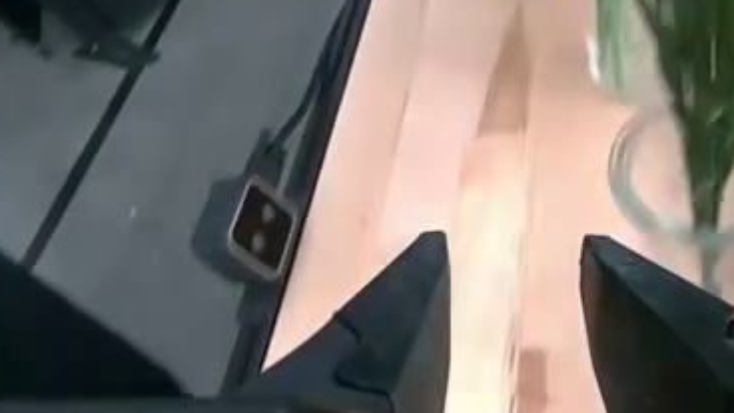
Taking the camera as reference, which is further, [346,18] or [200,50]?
[200,50]

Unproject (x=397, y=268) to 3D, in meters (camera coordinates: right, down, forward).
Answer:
(0.005, 0.008, 0.090)

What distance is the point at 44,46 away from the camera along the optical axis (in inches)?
99.82

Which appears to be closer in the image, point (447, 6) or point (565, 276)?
point (565, 276)

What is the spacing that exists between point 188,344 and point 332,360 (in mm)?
1442

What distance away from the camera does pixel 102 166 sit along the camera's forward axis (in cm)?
193.9

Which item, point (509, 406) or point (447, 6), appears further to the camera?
point (447, 6)

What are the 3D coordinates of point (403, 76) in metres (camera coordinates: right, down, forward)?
(0.026, -0.089, 0.439)

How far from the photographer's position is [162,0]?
2.351m

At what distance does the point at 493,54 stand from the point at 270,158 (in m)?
0.157

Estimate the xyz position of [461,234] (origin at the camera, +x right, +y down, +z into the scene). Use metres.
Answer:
(0.052, 0.015, 0.350)

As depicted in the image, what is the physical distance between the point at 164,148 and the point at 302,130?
1.505 metres

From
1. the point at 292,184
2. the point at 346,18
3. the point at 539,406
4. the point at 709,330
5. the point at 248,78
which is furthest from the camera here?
the point at 248,78

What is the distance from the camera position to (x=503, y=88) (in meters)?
0.392

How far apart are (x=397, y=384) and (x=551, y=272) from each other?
26.6cm

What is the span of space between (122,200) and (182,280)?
15.42 inches

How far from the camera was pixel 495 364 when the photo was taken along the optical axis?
0.303m

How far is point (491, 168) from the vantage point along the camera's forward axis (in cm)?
36.4

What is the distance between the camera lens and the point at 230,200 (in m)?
0.361

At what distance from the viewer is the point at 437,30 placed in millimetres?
450

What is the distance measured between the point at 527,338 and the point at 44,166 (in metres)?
2.052

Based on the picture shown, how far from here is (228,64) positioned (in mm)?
1945

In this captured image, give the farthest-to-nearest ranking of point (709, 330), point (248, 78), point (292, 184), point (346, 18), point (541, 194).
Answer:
point (248, 78) > point (346, 18) > point (292, 184) > point (541, 194) > point (709, 330)
